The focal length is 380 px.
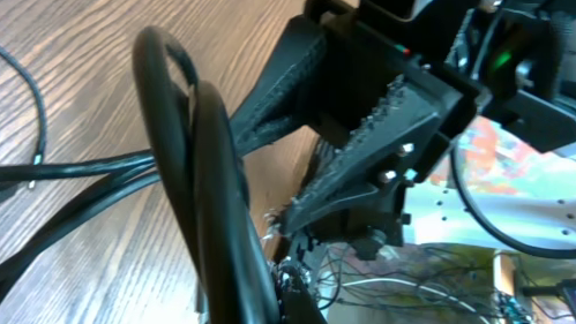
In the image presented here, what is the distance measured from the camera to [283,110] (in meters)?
0.19

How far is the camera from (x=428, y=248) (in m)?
1.65

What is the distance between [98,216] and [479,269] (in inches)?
57.63

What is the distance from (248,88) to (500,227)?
1.151 feet

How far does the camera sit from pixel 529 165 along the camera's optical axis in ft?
3.46

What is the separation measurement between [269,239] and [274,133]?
0.34m

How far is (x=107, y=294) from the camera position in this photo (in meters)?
0.34

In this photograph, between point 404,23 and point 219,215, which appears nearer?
point 219,215

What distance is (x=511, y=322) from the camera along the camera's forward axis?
127.9cm

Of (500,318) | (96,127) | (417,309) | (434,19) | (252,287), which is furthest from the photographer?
(417,309)

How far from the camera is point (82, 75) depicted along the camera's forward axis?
35.5 cm

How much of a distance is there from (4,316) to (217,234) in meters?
0.32

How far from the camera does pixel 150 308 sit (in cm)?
37.4

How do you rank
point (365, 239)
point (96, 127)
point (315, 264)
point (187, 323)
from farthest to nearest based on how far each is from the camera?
point (315, 264) → point (365, 239) → point (187, 323) → point (96, 127)

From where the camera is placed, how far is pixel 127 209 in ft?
1.22

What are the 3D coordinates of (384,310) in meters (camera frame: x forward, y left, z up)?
(1.683, -0.425, -0.654)

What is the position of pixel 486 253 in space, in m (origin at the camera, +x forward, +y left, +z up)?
(1.457, -0.753, -0.346)

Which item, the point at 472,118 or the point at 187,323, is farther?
the point at 187,323

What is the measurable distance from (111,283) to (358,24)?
0.32m

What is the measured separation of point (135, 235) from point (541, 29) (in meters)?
0.37

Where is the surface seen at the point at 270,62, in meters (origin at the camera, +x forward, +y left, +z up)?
(0.169, 0.008, 0.045)

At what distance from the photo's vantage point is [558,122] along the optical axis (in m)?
0.23
